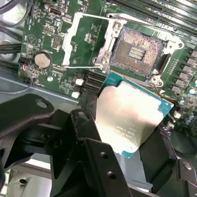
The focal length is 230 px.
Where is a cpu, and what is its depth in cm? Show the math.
Location: (128, 113)
Edges: (97, 101), (152, 132)
Apparent span = √((152 - 97)² + (132 - 101)²) = 63 px
Actual span ≈ 4.0 cm
Depth = focal length · actual span / apparent span = 230 · 4.0 / 63 = 14.6 cm
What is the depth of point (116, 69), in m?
0.309
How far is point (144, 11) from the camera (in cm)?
26.5
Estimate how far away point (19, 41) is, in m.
0.308
